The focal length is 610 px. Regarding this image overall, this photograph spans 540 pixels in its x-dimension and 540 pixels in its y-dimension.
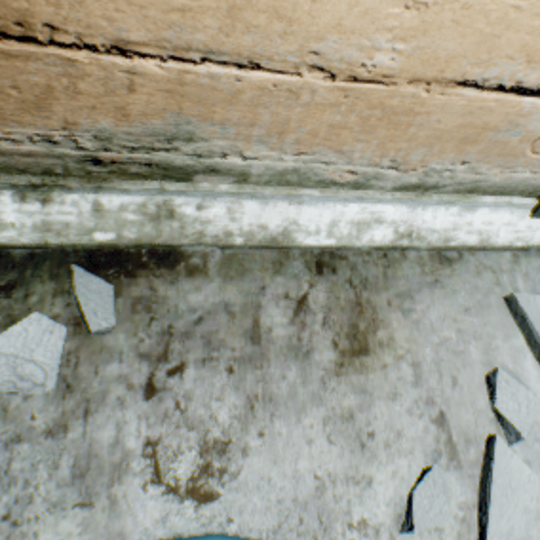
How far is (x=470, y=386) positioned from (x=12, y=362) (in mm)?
1061

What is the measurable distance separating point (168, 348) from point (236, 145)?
1.60 feet

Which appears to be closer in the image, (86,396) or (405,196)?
(86,396)

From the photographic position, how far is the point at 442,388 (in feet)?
5.24

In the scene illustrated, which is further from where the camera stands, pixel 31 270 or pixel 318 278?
pixel 318 278

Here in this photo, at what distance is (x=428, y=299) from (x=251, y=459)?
23.9 inches

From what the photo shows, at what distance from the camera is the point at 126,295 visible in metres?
1.49

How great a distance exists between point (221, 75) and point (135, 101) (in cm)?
17

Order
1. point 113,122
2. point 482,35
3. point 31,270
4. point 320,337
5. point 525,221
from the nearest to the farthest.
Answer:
point 482,35 < point 113,122 < point 31,270 < point 320,337 < point 525,221

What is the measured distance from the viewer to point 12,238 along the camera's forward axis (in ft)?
4.69

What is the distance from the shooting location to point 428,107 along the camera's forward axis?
1.20 meters

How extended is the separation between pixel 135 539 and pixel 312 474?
0.37 meters

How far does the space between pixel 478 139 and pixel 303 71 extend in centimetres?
51

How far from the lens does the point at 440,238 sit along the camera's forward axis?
1.69m

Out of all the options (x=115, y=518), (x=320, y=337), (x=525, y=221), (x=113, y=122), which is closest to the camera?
(x=113, y=122)

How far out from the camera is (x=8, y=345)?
1353 mm

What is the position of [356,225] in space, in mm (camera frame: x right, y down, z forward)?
(233, -125, 1602)

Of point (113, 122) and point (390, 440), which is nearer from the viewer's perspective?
point (113, 122)

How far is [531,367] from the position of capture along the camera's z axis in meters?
1.68

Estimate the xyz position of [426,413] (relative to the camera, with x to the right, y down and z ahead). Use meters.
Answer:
(0.39, 0.34, 1.57)

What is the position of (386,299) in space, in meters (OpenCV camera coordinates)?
(0.32, 0.07, 1.65)

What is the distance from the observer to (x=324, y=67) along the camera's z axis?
1.05 metres

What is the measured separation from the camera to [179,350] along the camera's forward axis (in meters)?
1.48
